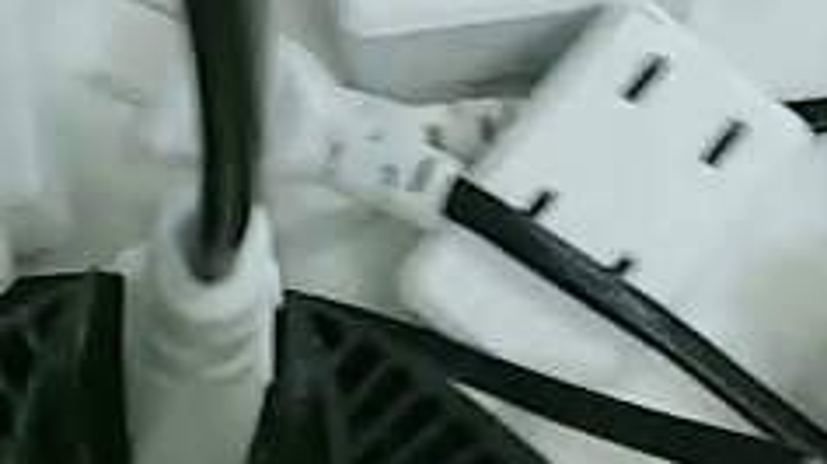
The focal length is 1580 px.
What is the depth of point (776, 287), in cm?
20.7
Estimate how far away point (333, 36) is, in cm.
23.4
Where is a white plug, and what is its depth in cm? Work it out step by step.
Pixel: (193, 395)
Edge pixels: (122, 363), (272, 365)
Size in pixels = sqrt((272 - 122)^2 + (365 - 363)^2) = 150 px
True size: about 1.2 cm
Depth = focal length * true size / size in pixels = 1580 * 1.2 / 150 = 12.6 cm
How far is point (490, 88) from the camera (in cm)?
22.4
